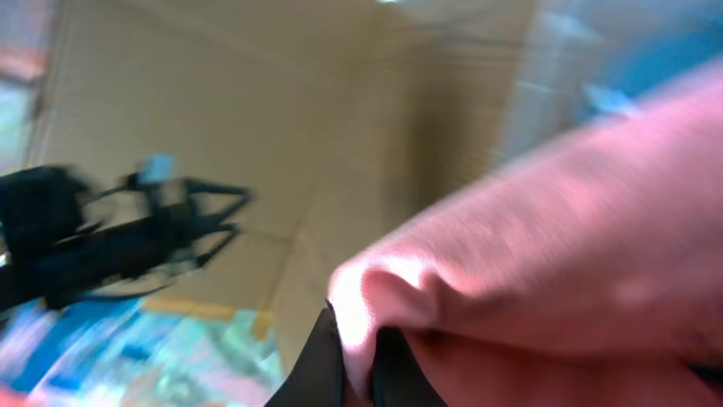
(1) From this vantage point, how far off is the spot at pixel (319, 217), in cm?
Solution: 80.4 centimetres
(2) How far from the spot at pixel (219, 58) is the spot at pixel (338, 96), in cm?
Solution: 26.1 centimetres
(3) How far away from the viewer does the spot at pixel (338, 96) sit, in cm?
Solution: 84.1 centimetres
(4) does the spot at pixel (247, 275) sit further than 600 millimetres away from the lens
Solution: yep
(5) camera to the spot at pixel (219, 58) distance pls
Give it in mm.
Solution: 735 millimetres
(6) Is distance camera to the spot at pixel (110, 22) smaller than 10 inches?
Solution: nope
